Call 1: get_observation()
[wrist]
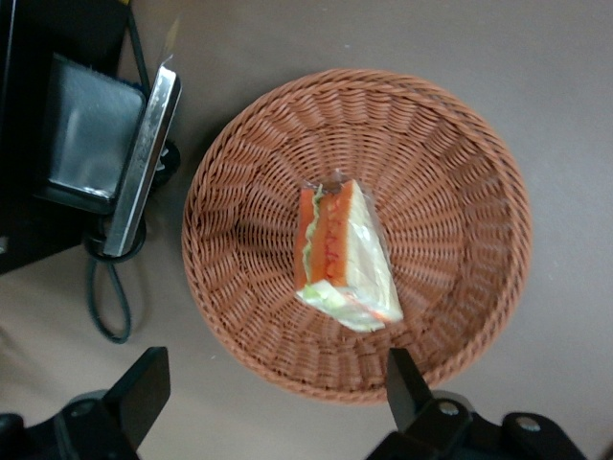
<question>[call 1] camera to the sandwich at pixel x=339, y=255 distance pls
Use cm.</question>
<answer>~25.2 cm</answer>
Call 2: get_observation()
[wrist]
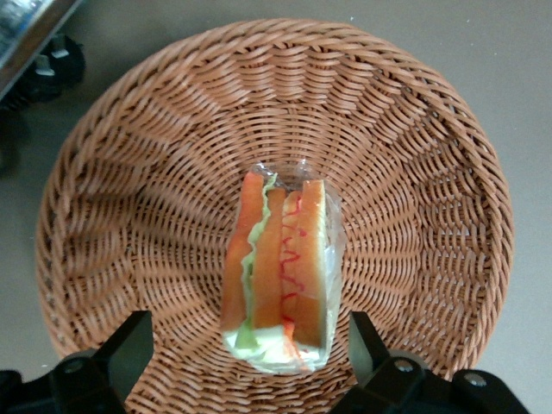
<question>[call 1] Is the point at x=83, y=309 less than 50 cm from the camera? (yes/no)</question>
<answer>yes</answer>
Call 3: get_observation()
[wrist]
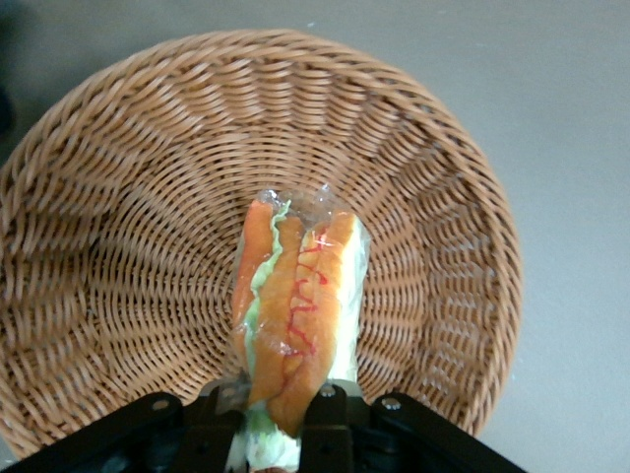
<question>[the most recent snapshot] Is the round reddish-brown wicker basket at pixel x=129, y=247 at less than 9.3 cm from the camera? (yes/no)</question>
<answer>no</answer>
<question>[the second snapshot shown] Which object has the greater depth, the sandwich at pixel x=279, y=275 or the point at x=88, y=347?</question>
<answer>the point at x=88, y=347</answer>
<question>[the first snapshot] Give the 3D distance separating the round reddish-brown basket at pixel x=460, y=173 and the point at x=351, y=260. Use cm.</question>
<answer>~14.2 cm</answer>
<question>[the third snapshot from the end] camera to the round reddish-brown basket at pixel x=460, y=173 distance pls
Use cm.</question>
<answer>~32.0 cm</answer>
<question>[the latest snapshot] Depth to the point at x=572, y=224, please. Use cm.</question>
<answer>~28.4 cm</answer>
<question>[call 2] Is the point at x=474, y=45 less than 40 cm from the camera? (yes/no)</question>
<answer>yes</answer>
